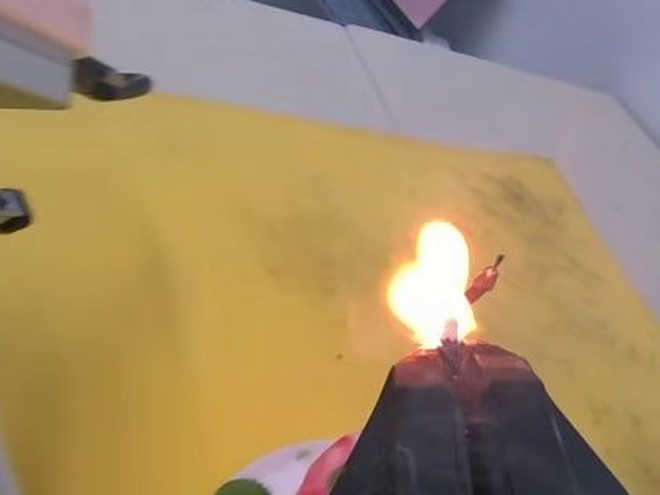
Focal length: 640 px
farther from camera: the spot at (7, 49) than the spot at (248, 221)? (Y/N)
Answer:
N.
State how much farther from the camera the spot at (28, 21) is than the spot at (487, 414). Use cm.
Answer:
I'd say 9.9cm.
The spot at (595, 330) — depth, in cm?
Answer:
It's roughly 40.1cm from the lens.
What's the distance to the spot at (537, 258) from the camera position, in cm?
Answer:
That's 44.1cm.
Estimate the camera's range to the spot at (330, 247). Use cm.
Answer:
36.9cm, roughly.
